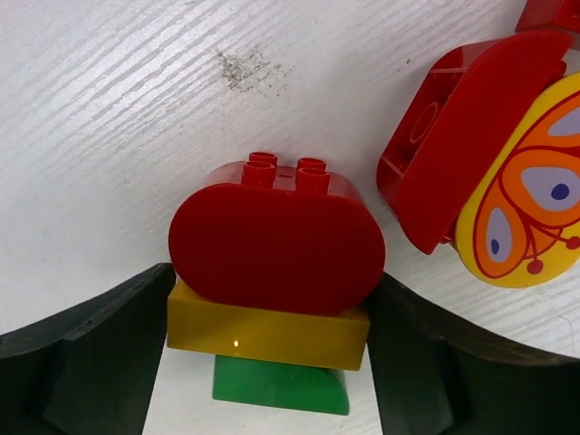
Report the depth value at the spot at pixel <326, 312>. (in millimetres) Reply in plain English.
Looks like 118 mm.

In terms of distance to the camera, which is greater: the spot at pixel <570, 305> or the spot at pixel <383, 370>? Reply in plain English.
That would be the spot at pixel <570, 305>.

What depth does the camera see the spot at pixel <33, 31> at? (in millimetres) Reply in plain English.
123 mm or so.

The spot at pixel <12, 45> is how far from the camera? (in millimetres) Reply in plain English.
Close to 124 mm.

